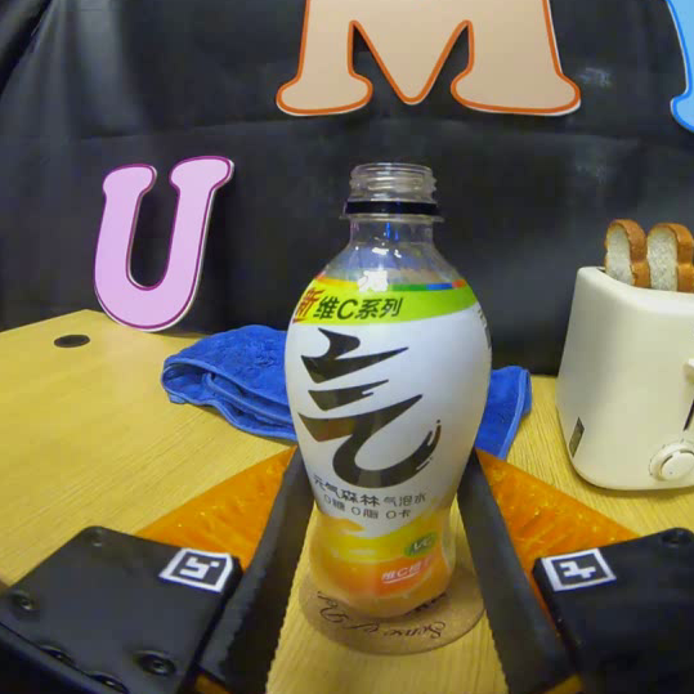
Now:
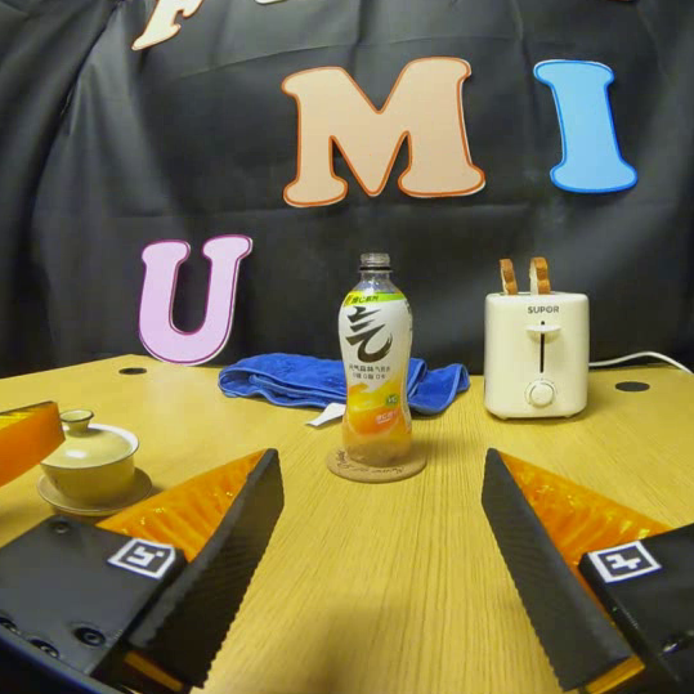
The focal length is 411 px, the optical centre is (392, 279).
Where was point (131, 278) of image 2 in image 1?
[89, 214]
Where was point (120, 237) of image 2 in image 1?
[79, 163]
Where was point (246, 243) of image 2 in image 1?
[225, 168]
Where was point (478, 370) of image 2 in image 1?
[542, 375]
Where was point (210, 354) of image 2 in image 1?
[173, 317]
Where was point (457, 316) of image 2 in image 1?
[526, 291]
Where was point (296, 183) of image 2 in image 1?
[297, 82]
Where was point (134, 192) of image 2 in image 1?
[100, 109]
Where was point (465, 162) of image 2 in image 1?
[553, 71]
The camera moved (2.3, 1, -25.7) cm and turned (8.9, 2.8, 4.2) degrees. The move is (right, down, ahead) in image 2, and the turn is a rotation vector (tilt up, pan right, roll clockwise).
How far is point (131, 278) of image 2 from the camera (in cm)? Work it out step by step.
Match in image 1: (89, 214)
Lens distortion: too large to triangulate
Depth ~ 84.2 cm
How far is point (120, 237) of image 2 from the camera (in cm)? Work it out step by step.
Match in image 1: (79, 163)
Lens distortion: too large to triangulate
Depth ~ 83.8 cm
